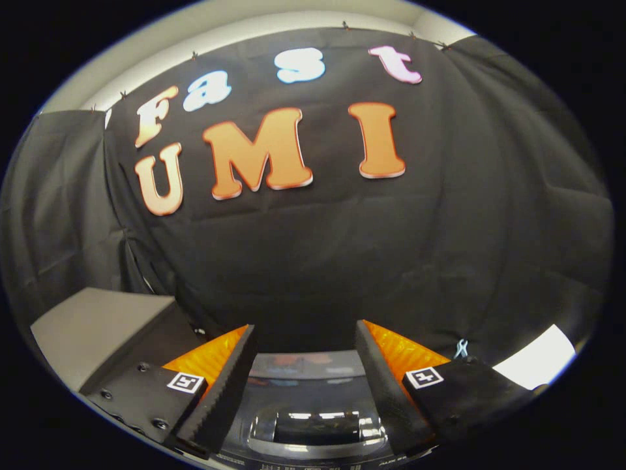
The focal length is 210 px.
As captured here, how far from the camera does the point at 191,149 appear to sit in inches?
27.30

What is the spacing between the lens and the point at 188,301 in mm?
1034

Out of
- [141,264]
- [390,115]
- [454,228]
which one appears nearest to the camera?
[390,115]

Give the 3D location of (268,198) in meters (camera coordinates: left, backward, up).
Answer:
(0.153, -0.728, 0.149)

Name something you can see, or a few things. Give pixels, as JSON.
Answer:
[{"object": "flat grey table", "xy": [98, 326]}, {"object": "washing machine", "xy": [310, 431]}]

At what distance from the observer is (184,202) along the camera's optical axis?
77.1 centimetres

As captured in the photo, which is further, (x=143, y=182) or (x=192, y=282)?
(x=192, y=282)

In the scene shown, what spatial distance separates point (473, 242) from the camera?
69.5cm

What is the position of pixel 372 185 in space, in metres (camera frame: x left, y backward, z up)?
(-0.201, -0.683, 0.191)

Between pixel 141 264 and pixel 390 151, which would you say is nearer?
pixel 390 151

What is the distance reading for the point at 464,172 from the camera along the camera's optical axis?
62.6 cm

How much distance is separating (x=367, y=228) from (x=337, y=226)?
0.347 ft

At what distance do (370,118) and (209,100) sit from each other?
0.639m

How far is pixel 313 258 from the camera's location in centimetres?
78.5

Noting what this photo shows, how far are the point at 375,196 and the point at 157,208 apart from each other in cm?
94.0

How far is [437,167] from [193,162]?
92.4cm

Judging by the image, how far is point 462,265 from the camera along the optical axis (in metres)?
0.731

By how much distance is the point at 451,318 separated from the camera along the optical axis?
0.820m
